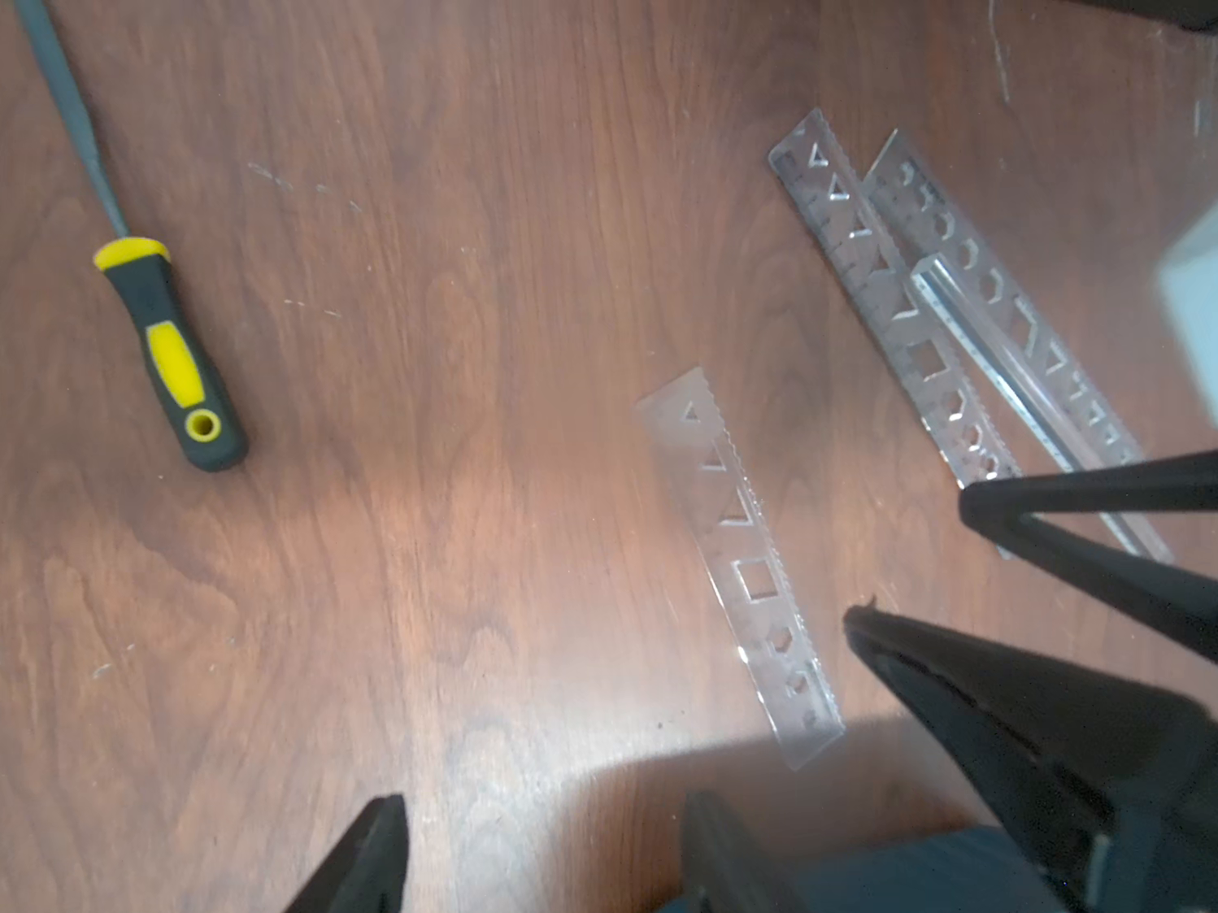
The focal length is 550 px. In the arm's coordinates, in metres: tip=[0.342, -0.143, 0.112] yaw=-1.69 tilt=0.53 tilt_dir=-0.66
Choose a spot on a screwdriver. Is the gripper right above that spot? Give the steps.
Screwdriver: pixel (171, 356)
Spot straight below the gripper: (468, 640)
Error right in the picture ≈ -0.084 m
Error up in the picture ≈ 0.086 m
Picture right, in the arm's axes = (cos(yaw), sin(yaw)) = (cos(-1.69), sin(-1.69)) = (-0.119, -0.993)
Picture up, in the arm's axes = (-sin(yaw), cos(yaw)) = (0.993, -0.119)
Move = error right × picture right + error up × picture up = -0.084 × (-0.119, -0.993) + 0.086 × (0.993, -0.119) = (0.095, 0.073) m
Target = tip + move = (0.342, -0.143) + (0.095, 0.073) = (0.437, -0.070) m
Length of the move = √(0.095² + 0.073²) = 0.120 m
Lined up (within 0.02 m)? 0.120 ≥ 0.02, so no
